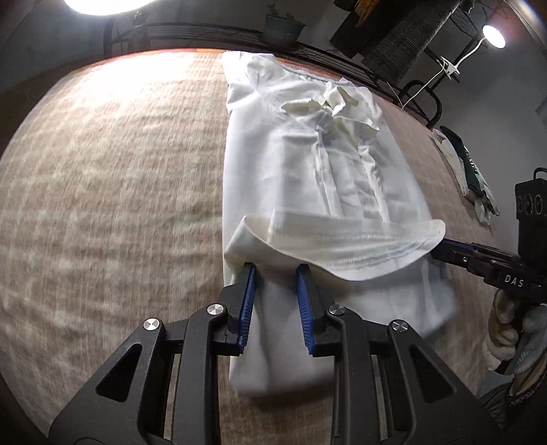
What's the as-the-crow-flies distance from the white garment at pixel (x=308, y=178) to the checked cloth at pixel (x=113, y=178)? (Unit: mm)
158

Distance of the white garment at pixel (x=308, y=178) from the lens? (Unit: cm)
16.3

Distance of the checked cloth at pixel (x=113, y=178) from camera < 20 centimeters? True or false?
true

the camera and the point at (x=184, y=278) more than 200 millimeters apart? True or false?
false

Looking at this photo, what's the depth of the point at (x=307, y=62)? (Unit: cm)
59.0

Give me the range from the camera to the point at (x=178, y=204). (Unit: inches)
5.2

